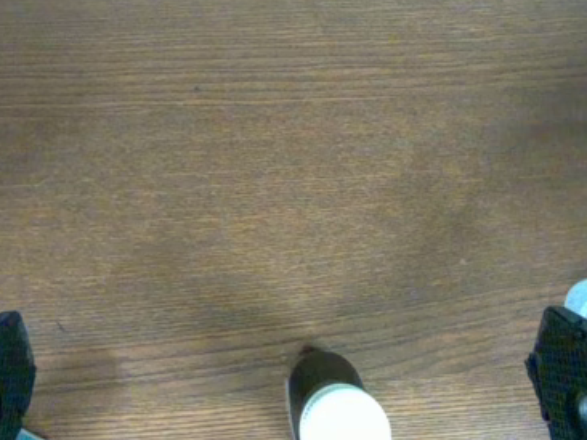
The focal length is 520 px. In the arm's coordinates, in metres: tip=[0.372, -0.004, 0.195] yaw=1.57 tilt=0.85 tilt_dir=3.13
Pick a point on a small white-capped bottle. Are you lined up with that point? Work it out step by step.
Small white-capped bottle: at (337, 415)
Going straight down, the gripper lands at: (280, 359)
Error right in the image ≈ 0.019 m
Error up in the image ≈ -0.020 m
Image right, in the arm's axes = (cos(yaw), sin(yaw)) = (cos(1.57), sin(1.57)) = (0.001, 1.000)
Image up, in the arm's axes = (-sin(yaw), cos(yaw)) = (-1.000, 0.001)
Move = error right × image right + error up × image up = 0.019 × (0.001, 1.000) + (-0.020) × (-1.000, 0.001) = (0.020, 0.019) m
New position = tip + move = (0.372, -0.004) + (0.020, 0.019) = (0.392, 0.015) m
Distance to move = √(0.020² + 0.019²) = 0.028 m
Lined up (within 0.02 m)? 0.028 ≥ 0.02, so no
